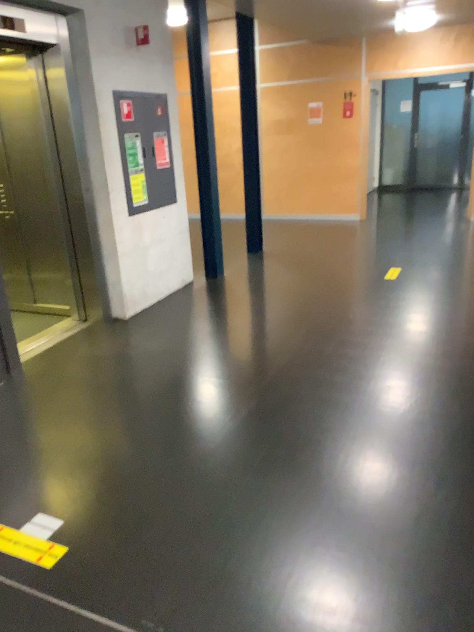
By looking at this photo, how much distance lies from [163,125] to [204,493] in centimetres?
354

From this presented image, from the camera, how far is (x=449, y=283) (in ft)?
15.3

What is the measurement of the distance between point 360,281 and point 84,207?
8.50 ft

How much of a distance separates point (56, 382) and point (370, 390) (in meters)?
1.96

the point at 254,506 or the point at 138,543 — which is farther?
the point at 254,506

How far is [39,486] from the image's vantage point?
2.33 m

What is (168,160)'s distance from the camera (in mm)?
4816

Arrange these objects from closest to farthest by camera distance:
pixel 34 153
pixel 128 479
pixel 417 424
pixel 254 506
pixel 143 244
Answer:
pixel 254 506 → pixel 128 479 → pixel 417 424 → pixel 34 153 → pixel 143 244

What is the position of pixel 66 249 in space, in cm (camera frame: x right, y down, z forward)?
(-138, -49, 423)

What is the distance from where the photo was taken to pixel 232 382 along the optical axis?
3207mm

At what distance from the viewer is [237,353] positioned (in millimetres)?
3621

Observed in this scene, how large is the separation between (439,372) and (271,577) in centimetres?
186

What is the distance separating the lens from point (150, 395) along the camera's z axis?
311 centimetres

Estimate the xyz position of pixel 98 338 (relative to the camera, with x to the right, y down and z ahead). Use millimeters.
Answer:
(-1072, 228, 4047)

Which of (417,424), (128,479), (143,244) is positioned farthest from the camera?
(143,244)

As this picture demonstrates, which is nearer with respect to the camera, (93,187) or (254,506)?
(254,506)

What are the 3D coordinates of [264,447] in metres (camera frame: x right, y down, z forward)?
(0.14, 0.67, 2.54)

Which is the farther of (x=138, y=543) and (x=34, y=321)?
(x=34, y=321)

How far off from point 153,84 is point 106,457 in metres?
3.33

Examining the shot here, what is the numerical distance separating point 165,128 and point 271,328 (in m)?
2.16

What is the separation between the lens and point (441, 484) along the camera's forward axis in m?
2.20

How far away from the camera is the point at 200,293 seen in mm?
4906

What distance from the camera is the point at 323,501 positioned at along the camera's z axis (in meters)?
2.15
